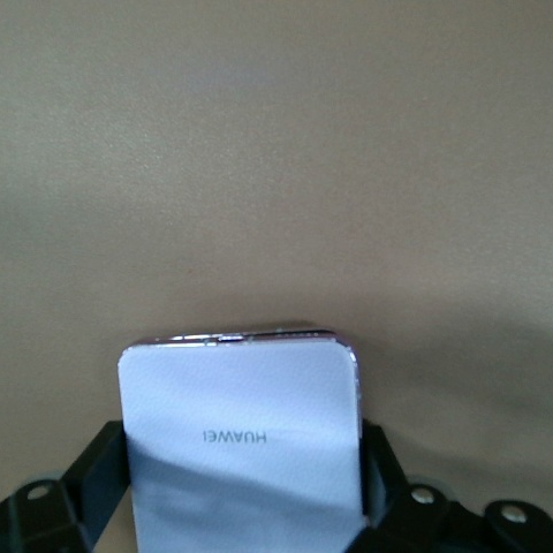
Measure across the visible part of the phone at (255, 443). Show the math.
Real span: about 7.1 cm
Edges: (128, 449), (359, 439)
Apparent span = sqrt((359 - 128)^2 + (449 - 439)^2) = 231 px
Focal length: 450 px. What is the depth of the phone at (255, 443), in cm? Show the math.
Depth = focal length * real span / apparent span = 450 * 7.1 / 231 = 13.8 cm
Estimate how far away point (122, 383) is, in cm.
13.7
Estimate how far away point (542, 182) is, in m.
0.14
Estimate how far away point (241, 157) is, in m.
0.15
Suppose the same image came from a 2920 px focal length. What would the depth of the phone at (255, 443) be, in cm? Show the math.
Depth = focal length * real span / apparent span = 2920 * 7.1 / 231 = 89.7 cm
